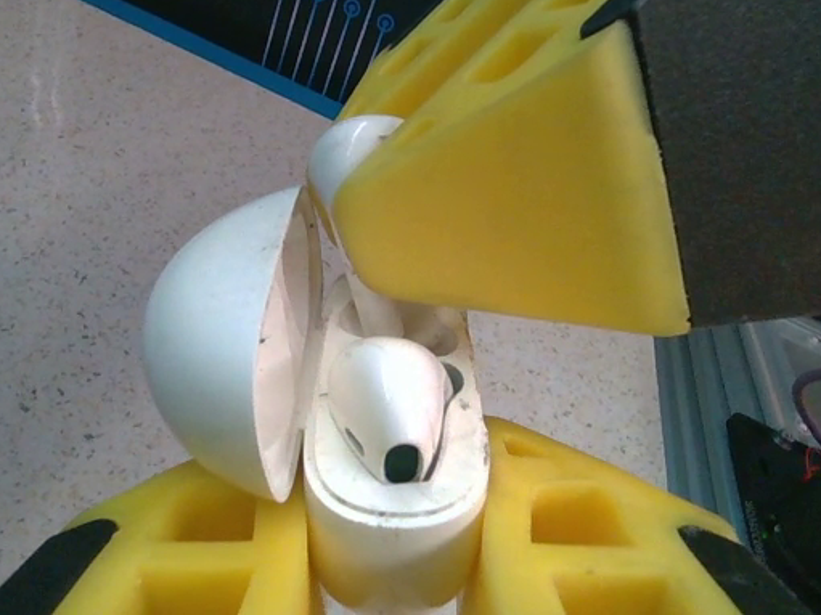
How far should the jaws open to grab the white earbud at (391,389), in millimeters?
About 12 mm.

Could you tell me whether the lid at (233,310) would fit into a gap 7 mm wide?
no

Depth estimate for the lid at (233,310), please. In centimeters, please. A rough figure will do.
Maybe 6 cm.

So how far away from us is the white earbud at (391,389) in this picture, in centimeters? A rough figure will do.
I'd estimate 6 cm.

